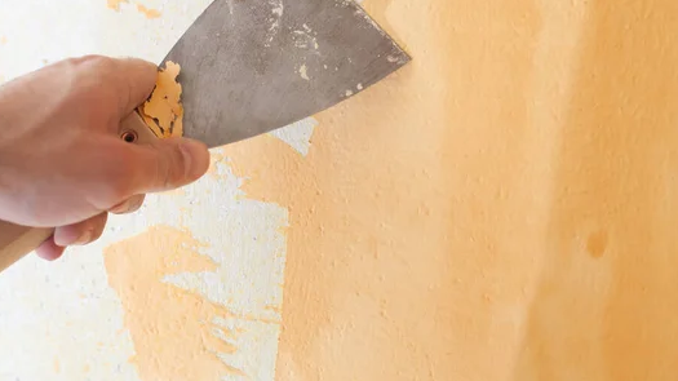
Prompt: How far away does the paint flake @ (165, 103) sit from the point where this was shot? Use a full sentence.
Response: The paint flake @ (165, 103) is at a depth of 40.8 cm.

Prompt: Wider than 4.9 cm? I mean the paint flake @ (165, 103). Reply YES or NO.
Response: NO.

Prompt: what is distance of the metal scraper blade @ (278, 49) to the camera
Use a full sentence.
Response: The camera is separated from the metal scraper blade @ (278, 49) by 40.1 cm.

